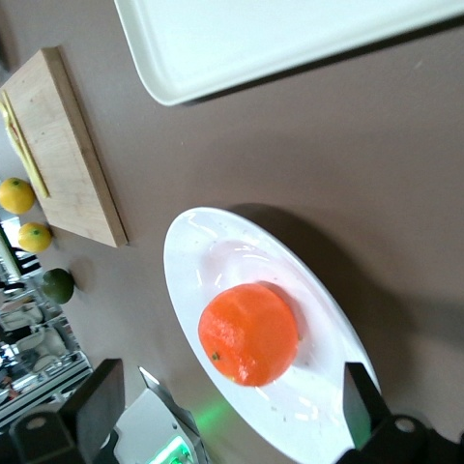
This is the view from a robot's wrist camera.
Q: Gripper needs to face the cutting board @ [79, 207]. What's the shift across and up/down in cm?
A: Left by 24 cm, up by 5 cm
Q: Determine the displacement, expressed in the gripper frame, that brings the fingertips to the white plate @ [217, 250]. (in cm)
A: Left by 2 cm, up by 3 cm, forward by 14 cm
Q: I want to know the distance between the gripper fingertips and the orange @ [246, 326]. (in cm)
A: Around 8 cm
